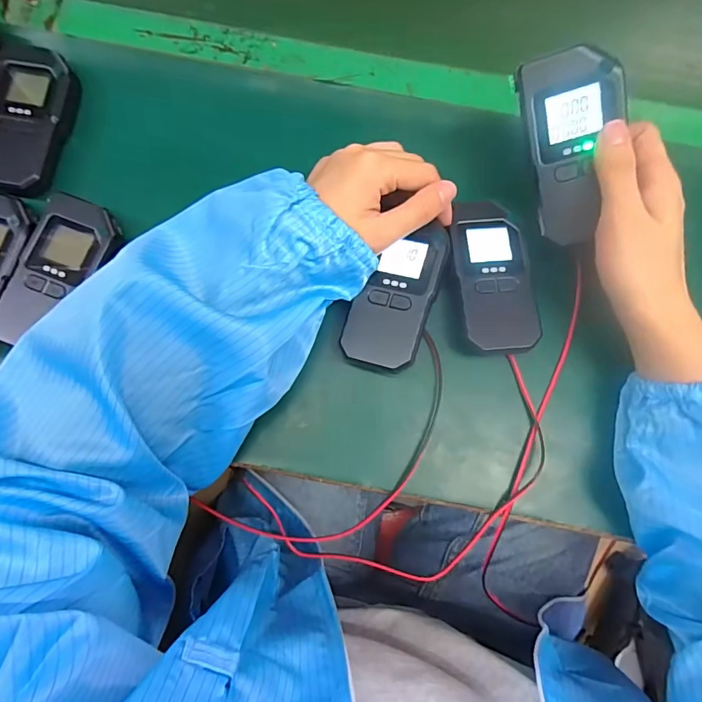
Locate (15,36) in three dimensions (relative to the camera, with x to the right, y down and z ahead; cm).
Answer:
(-27.0, -25.3, 36.3)

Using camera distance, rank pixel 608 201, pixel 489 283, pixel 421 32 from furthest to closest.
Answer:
pixel 421 32, pixel 489 283, pixel 608 201

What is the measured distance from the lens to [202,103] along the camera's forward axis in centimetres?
37.2

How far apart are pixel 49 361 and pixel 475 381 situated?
286 mm

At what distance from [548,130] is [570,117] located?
1.4 cm

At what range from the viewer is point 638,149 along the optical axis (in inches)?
10.95

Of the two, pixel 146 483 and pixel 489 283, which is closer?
pixel 146 483

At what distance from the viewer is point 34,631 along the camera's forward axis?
18.2cm

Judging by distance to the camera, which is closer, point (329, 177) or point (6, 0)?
point (329, 177)

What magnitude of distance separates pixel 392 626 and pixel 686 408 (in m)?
0.272

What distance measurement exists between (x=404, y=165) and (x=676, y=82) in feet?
1.201

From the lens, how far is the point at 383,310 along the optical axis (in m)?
0.311

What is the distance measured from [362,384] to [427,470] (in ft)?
0.258

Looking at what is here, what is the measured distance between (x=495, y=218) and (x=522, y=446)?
0.556ft

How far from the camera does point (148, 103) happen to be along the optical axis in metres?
0.370

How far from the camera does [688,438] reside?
27.3cm

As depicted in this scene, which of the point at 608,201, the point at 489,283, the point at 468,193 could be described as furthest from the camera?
the point at 468,193

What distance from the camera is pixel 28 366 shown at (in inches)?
10.91

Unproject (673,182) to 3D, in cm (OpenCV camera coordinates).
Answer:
(19.6, -10.3, 27.2)

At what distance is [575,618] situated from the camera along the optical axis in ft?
1.460

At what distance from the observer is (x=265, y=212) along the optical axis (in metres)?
0.286

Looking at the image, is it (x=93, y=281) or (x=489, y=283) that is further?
(x=489, y=283)

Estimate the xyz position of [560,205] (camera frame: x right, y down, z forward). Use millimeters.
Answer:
(140, -98, 300)
